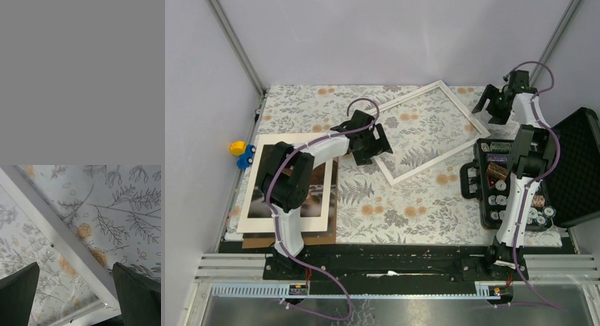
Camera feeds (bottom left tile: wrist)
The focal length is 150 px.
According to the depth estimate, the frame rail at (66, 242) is 170 millimeters from the camera.
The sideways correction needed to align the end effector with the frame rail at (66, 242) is 10 millimeters to the left.
